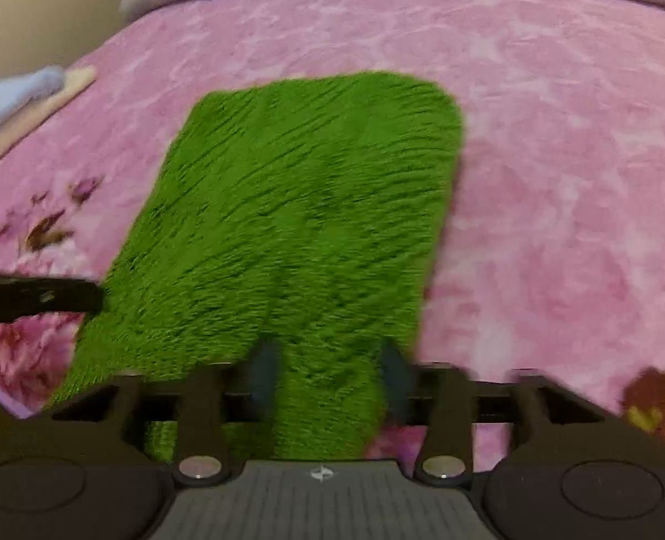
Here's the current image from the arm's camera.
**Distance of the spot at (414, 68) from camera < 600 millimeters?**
Yes

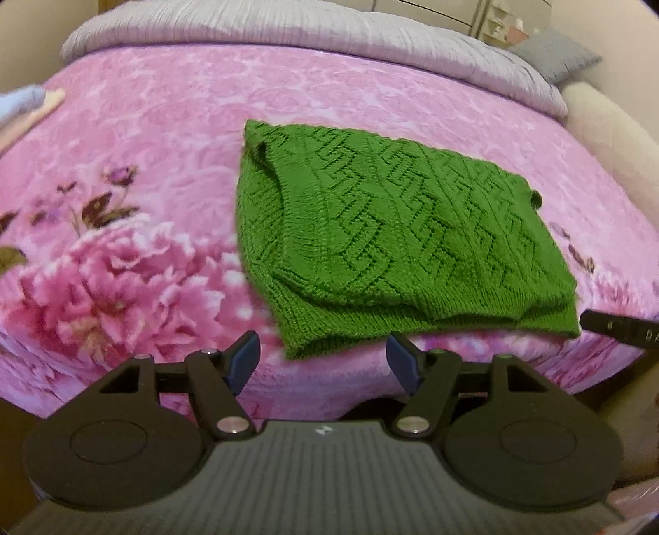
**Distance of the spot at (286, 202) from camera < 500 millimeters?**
Yes

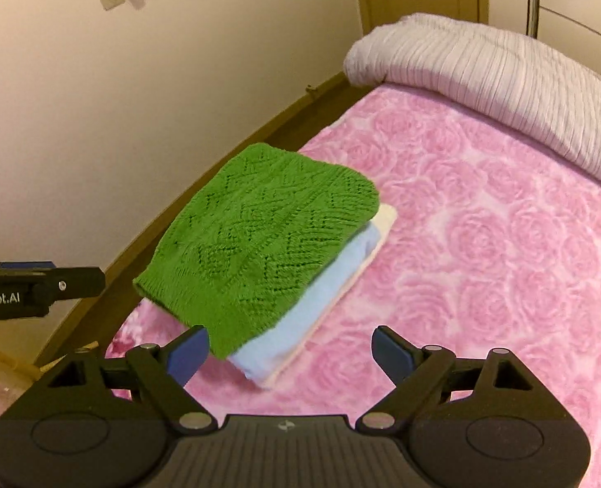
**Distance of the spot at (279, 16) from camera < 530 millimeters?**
No

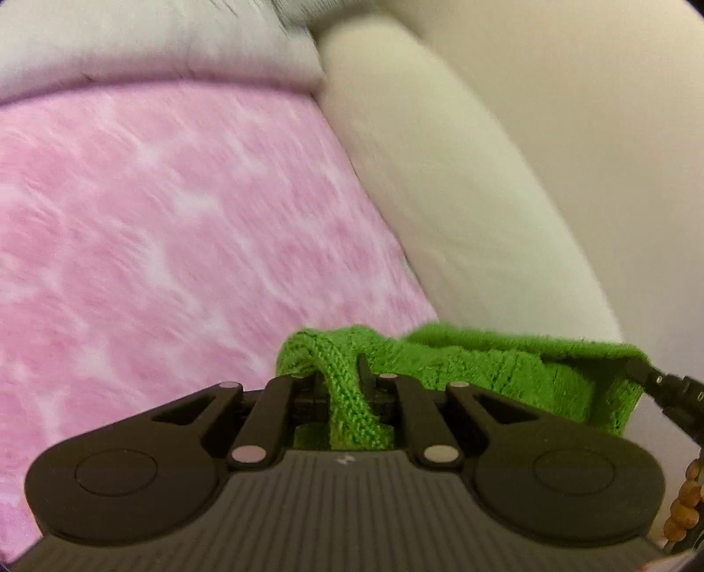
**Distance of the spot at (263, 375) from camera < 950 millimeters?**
Yes

